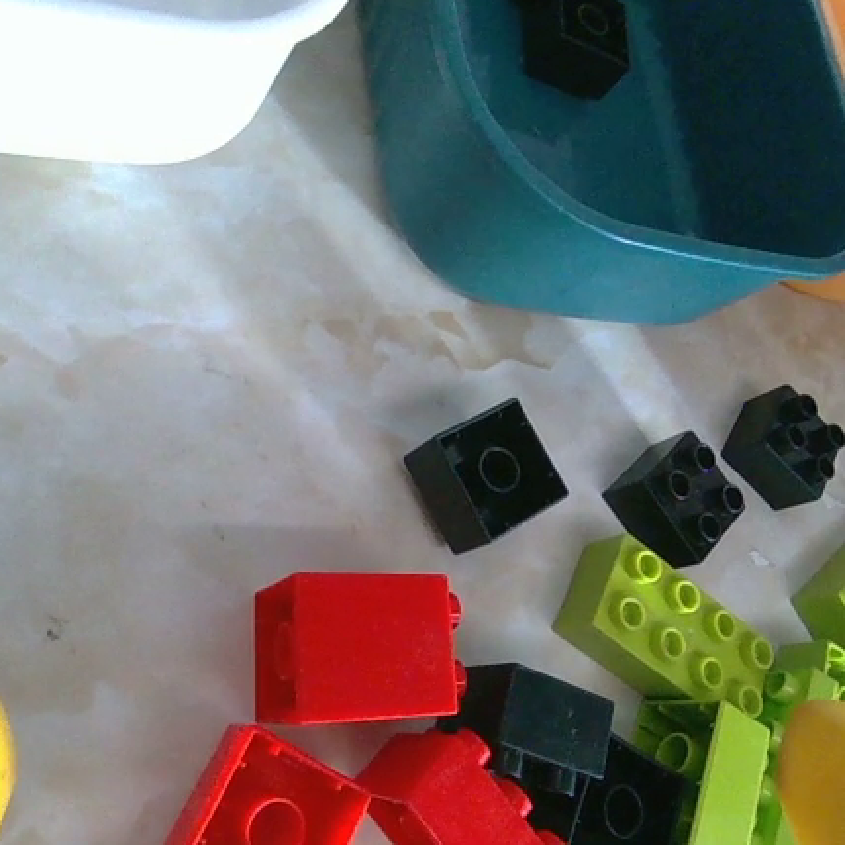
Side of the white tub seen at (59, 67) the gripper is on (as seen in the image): right
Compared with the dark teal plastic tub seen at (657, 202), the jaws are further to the left in the image.
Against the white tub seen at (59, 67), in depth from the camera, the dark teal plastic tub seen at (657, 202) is farther.
